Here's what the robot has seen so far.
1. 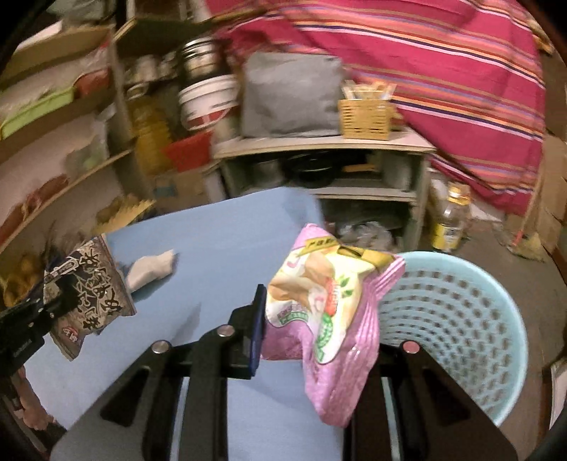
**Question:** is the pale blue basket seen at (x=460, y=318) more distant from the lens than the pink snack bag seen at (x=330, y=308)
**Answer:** yes

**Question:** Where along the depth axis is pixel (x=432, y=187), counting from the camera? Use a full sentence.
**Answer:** From where the picture was taken, pixel (x=432, y=187) is about 0.866 m away.

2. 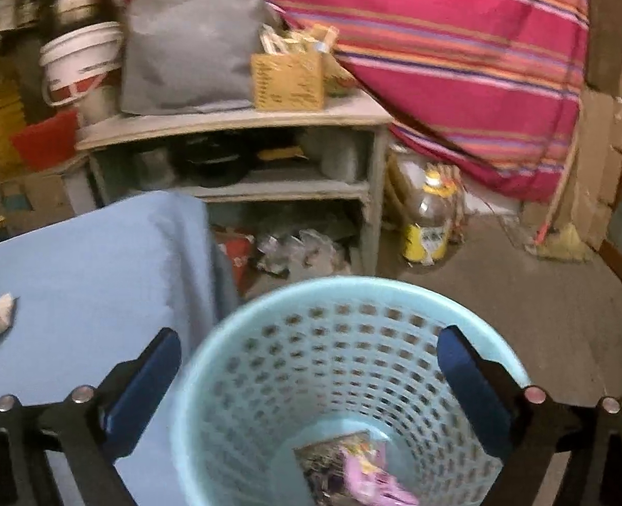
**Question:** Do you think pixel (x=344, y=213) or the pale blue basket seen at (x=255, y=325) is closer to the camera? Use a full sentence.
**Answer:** Between pixel (x=344, y=213) and the pale blue basket seen at (x=255, y=325), the lens is nearest to the pale blue basket seen at (x=255, y=325).

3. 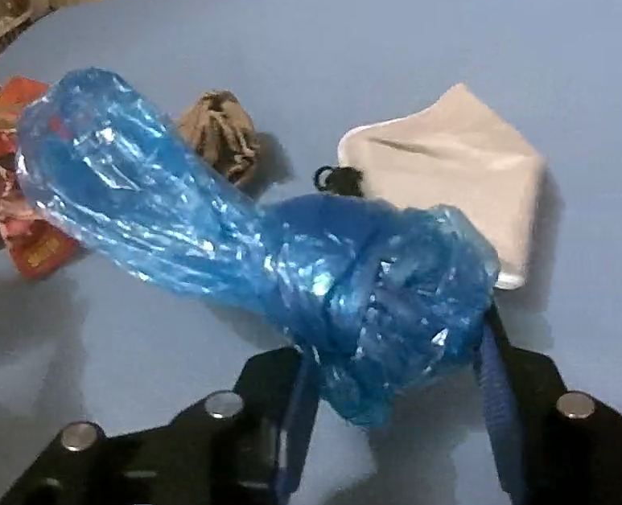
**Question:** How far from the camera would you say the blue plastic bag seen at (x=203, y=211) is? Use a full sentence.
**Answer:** The z-distance from the camera to the blue plastic bag seen at (x=203, y=211) is 0.107 m.

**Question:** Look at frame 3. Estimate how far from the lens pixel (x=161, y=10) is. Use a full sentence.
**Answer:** Seen from the camera, pixel (x=161, y=10) lies at a depth of 0.368 m.

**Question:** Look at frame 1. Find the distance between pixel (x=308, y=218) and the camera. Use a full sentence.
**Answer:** Pixel (x=308, y=218) has a depth from the camera of 0.435 m.

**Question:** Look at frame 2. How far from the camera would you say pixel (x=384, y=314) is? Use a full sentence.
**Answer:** The distance from the camera to pixel (x=384, y=314) is 0.284 m.

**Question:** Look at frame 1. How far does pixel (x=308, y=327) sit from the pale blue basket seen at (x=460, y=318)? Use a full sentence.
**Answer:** A straight line from the pale blue basket seen at (x=460, y=318) to pixel (x=308, y=327) would be 0.304 m long.

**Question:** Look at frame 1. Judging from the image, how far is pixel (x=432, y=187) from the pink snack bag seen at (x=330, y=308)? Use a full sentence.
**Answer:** The actual distance between pixel (x=432, y=187) and the pink snack bag seen at (x=330, y=308) is close to 1.093 m.

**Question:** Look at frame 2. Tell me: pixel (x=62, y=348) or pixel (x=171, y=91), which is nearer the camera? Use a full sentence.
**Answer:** Between pixel (x=62, y=348) and pixel (x=171, y=91), the one more in the foreground is pixel (x=62, y=348).

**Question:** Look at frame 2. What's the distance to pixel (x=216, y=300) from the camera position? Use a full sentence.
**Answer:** From the lens, pixel (x=216, y=300) is about 0.370 m away.

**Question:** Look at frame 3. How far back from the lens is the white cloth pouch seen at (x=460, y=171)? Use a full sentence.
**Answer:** The distance between the camera and the white cloth pouch seen at (x=460, y=171) comes out to 0.166 m.

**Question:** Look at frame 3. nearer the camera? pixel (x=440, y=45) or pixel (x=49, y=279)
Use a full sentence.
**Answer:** Of the two, pixel (x=440, y=45) and pixel (x=49, y=279), the one nearest the camera is pixel (x=49, y=279).

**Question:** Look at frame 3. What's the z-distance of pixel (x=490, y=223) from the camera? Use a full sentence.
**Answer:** Pixel (x=490, y=223) sits 0.149 m from the camera.

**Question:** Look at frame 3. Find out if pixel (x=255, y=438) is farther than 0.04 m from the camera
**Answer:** yes

